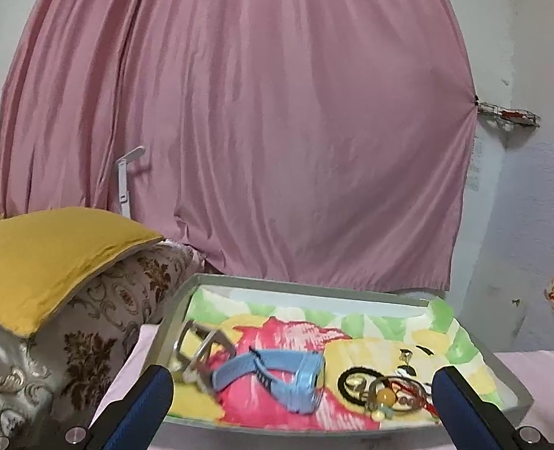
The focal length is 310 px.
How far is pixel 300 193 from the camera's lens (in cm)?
130.6

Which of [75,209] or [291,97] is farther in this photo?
[291,97]

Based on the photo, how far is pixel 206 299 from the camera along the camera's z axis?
373mm

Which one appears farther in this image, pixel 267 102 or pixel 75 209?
pixel 267 102

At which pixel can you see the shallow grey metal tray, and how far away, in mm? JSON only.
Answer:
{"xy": [293, 440], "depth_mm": 159}

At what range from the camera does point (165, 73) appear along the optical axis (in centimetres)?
120.9

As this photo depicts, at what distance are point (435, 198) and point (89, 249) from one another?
132.5 centimetres

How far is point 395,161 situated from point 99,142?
1.312 m

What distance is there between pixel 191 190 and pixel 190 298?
101.7cm

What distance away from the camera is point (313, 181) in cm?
128.6

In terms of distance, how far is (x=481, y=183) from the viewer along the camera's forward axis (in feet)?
4.303

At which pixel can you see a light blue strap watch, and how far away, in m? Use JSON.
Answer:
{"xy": [278, 376], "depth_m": 0.230}

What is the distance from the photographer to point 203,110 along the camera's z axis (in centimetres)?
123.2

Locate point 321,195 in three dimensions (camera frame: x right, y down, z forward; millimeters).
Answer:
(184, -124, 1297)

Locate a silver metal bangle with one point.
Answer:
(199, 351)

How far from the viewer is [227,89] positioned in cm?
122.4

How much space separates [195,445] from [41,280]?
0.373 metres

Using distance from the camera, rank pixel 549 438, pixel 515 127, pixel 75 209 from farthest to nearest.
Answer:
pixel 515 127, pixel 75 209, pixel 549 438

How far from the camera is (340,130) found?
1231 millimetres

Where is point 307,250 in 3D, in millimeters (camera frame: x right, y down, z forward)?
(136, 110, 1368)
